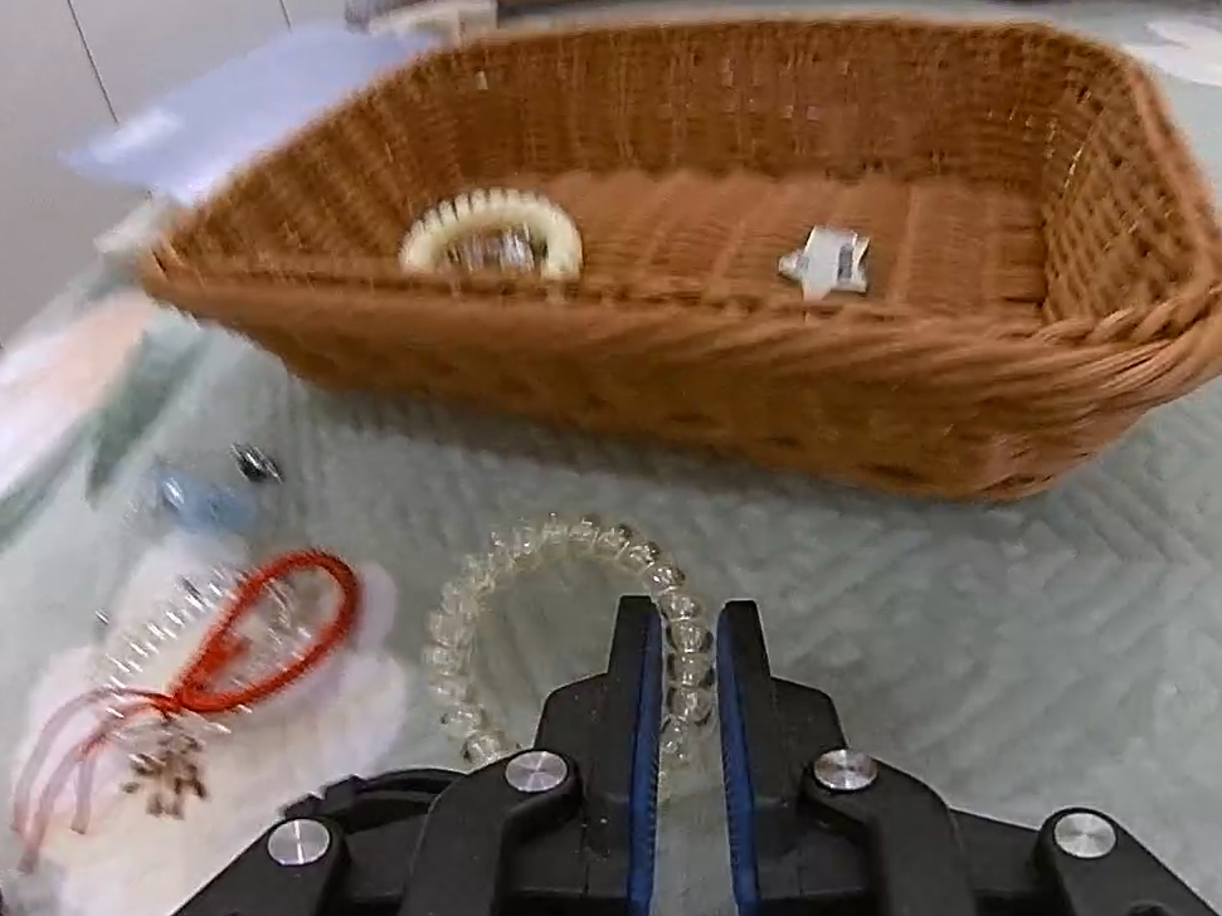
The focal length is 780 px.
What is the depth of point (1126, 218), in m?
0.154
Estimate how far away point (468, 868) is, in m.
0.062
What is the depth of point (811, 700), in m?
0.095
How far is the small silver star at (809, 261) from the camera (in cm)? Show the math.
True size ≈ 2.2 cm
Endpoints: (779, 261), (866, 263)
Size in pixels = sqrt((866 - 779)^2 + (263 - 261)^2) = 87 px
Depth = focal length * true size / size in pixels = 780 * 2.2 / 87 = 19.7 cm
